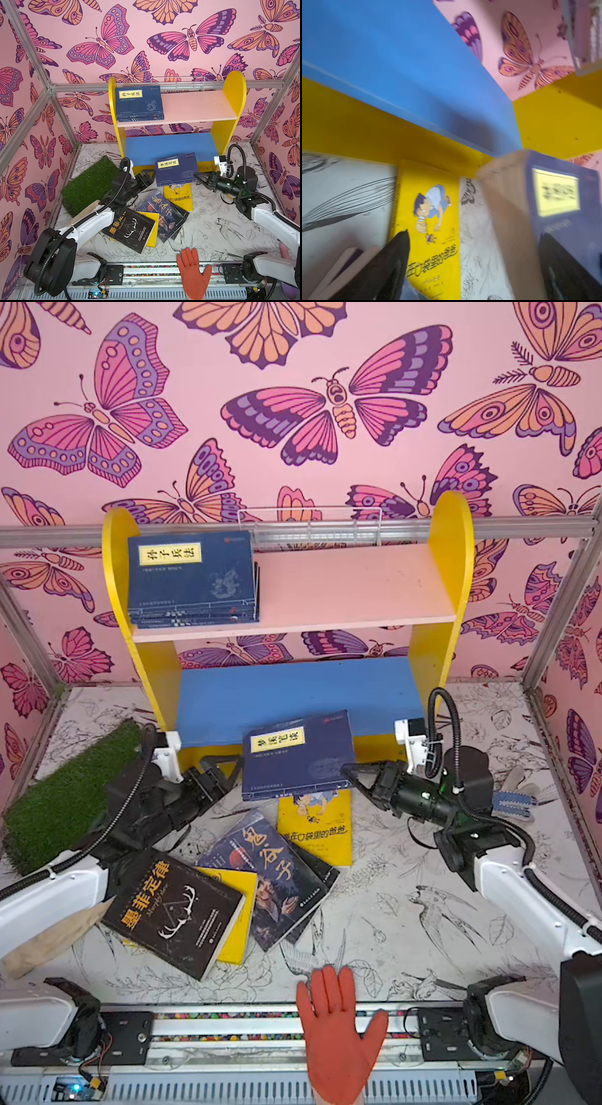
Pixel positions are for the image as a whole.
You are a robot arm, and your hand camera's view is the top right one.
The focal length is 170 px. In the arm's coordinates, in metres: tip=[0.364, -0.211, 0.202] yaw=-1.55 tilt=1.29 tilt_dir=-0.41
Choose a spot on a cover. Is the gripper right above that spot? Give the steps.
Cover: at (554, 191)
Going straight down, the gripper lands at: (324, 257)
Error right in the image ≈ 0.046 m
Error up in the image ≈ 0.032 m
Image right, in the arm's axes = (cos(yaw), sin(yaw)) = (cos(-1.55), sin(-1.55)) = (0.021, -1.000)
Image up, in the arm's axes = (-sin(yaw), cos(yaw)) = (1.000, 0.021)
Move = error right * image right + error up * image up = 0.046 * (0.021, -1.000) + 0.032 * (1.000, 0.021) = (0.033, -0.045) m
Target = tip + move = (0.364, -0.211) + (0.033, -0.045) = (0.397, -0.256) m
Distance to move = sqrt(0.033^2 + (-0.045)^2) = 0.056 m
Lined up (within 0.02 m)? 0.056 >= 0.02, so no
